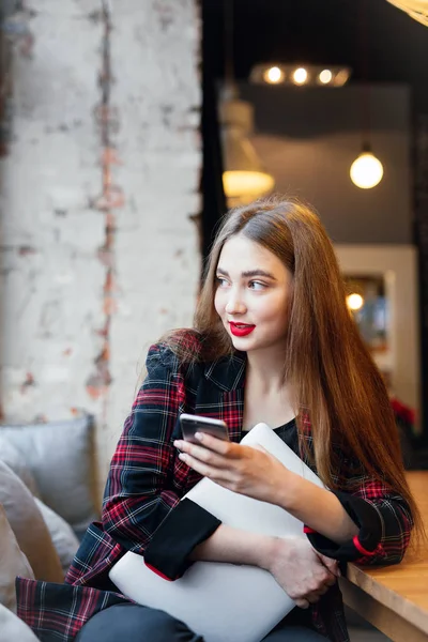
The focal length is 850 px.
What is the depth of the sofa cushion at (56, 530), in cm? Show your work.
Opposite edges: (35, 497), (65, 572)
True size ≈ 23.4 cm
Size in pixels = √((65 − 35)² + (572 − 497)²) = 81 px
Distance from the camera = focal length × true size / size in pixels = 850 × 23.4 / 81 = 245.6 cm
